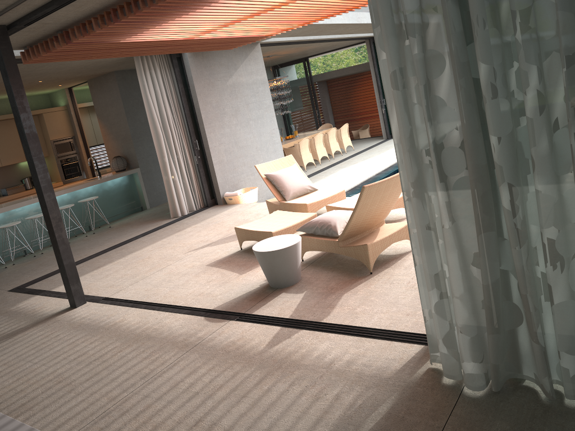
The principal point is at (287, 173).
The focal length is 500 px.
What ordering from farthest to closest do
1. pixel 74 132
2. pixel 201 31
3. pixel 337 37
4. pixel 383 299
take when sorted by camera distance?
pixel 337 37 > pixel 74 132 > pixel 201 31 > pixel 383 299

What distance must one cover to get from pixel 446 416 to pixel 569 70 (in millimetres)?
1704

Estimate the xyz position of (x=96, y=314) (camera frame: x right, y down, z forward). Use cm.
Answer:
(-189, 139, 491)

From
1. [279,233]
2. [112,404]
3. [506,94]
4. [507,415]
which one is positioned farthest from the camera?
[279,233]

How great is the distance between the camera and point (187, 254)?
253 inches

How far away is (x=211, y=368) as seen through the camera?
338 centimetres

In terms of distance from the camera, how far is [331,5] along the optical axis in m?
6.70

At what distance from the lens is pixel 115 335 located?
4279 mm

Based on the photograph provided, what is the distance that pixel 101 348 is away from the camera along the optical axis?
13.4ft

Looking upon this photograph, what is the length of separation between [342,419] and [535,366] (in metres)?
1.00

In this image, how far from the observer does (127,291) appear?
5472 millimetres

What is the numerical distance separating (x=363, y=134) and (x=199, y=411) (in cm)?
1731

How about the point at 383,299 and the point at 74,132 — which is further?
the point at 74,132

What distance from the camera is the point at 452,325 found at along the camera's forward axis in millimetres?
2630

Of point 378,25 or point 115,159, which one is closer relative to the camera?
point 378,25

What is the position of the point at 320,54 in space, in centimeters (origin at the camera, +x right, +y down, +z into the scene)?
(117, -424, 1763)

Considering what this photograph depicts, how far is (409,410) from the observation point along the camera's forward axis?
8.32ft

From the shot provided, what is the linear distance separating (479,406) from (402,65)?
5.66 feet

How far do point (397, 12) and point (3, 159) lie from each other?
1038cm

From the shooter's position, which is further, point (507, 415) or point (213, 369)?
point (213, 369)

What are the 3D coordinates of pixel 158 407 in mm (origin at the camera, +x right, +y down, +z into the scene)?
(-794, 1437, 3056)

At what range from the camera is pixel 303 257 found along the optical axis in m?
5.34

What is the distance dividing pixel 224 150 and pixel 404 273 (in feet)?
18.9
